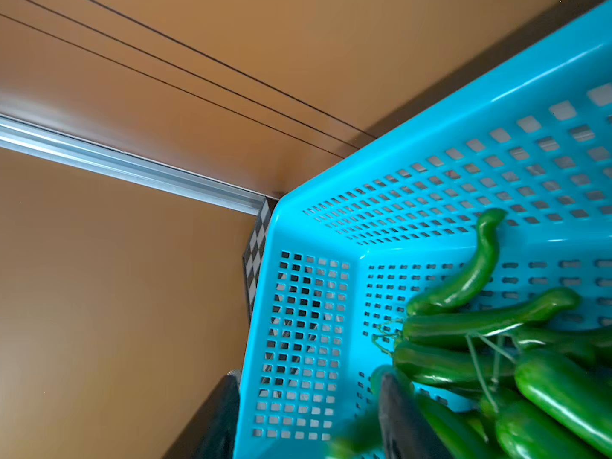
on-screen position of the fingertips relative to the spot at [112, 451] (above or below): above
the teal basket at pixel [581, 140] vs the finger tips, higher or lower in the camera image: higher
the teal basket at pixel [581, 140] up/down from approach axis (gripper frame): 6.5 centimetres up
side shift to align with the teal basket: 10.8 centimetres right
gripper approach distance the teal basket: 5.4 centimetres
